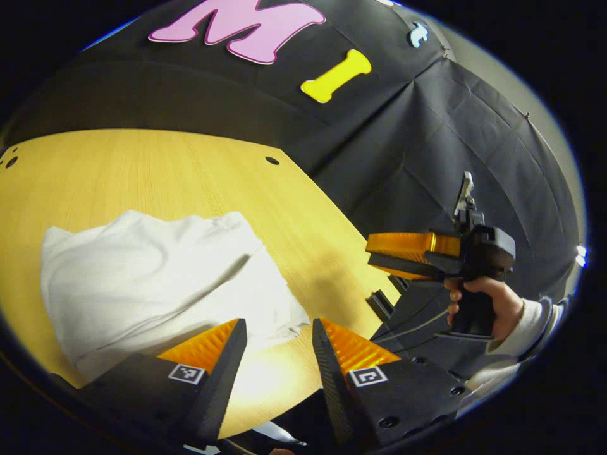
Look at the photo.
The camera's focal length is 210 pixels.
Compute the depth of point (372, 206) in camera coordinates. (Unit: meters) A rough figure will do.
Approx. 0.91 m

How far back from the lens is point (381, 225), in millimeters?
Approx. 947 mm

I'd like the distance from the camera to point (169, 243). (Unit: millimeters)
Approx. 211 mm

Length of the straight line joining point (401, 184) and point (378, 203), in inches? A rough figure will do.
Approx. 6 in

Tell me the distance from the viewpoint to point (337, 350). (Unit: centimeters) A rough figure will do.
Approx. 9 cm

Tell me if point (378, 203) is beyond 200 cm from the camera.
No

